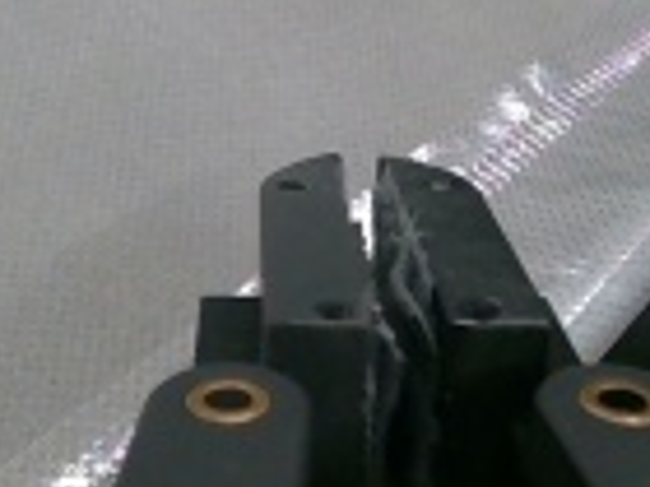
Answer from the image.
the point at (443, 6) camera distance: 18.7 centimeters
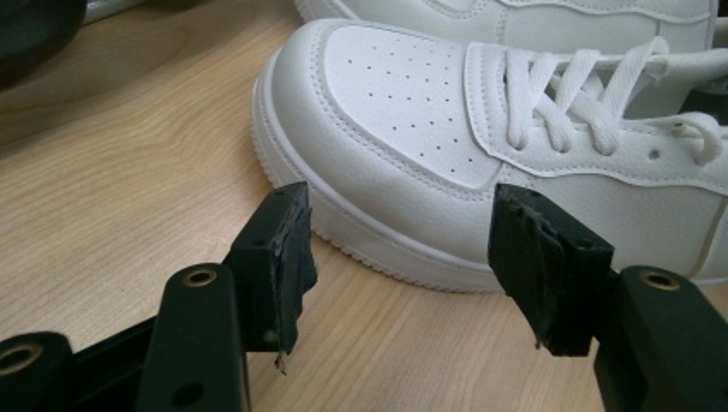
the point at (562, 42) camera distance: 19.1 centimeters
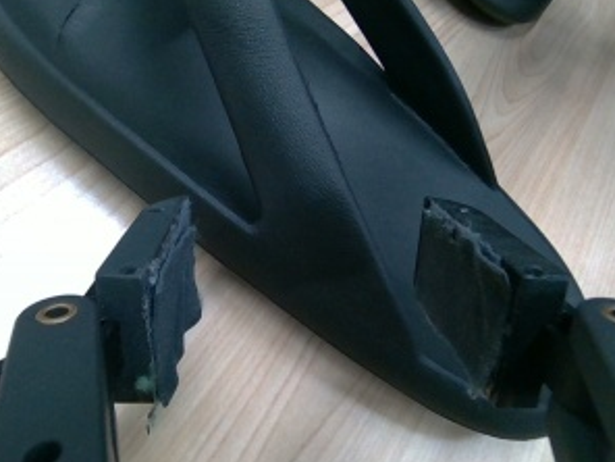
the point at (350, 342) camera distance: 14.1 centimeters
